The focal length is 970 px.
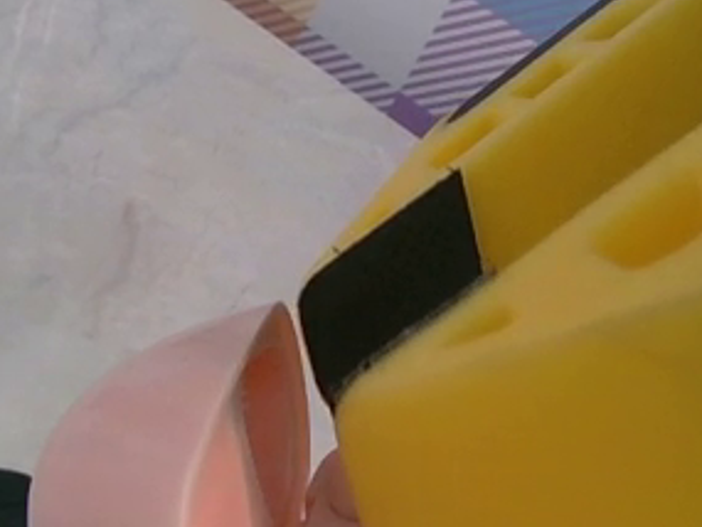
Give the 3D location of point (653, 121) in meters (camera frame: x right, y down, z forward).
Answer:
(0.032, -0.015, 0.102)

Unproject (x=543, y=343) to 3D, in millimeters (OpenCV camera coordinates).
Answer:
(11, 5, 57)

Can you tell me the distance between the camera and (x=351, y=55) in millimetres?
740

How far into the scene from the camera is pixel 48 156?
18.50 inches

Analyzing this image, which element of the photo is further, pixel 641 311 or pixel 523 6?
pixel 523 6

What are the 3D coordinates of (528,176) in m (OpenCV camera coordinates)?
(0.018, -0.009, 0.100)

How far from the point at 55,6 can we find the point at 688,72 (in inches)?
20.88

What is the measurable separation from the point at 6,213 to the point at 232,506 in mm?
386

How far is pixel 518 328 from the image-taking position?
0.06m

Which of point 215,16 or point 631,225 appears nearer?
point 631,225

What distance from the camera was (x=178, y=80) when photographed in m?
0.57

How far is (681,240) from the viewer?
63 millimetres

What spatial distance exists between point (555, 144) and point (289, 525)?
0.05m

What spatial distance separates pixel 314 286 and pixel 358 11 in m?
0.65

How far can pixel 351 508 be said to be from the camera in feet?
0.27

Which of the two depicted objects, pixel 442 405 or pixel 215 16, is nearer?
pixel 442 405

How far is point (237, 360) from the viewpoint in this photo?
0.07 m

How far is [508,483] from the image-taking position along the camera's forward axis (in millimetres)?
61

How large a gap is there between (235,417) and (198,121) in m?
0.49

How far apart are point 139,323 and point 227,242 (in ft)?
0.27

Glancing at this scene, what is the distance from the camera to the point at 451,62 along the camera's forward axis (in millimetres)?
708
